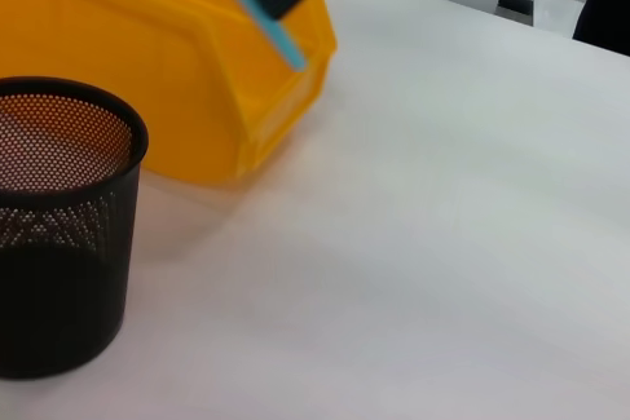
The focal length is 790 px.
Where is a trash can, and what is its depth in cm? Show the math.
Position in the image: (60, 146)
Endpoints: (60, 80), (60, 372)
Apparent size = 372 - 80 = 292 px
Actual size ~ 12.7 cm
Distance = focal length * actual size / apparent size = 790 * 12.7 / 292 = 34.4 cm
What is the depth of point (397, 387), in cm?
38.6
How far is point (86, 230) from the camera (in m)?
0.309
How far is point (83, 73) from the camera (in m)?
0.440
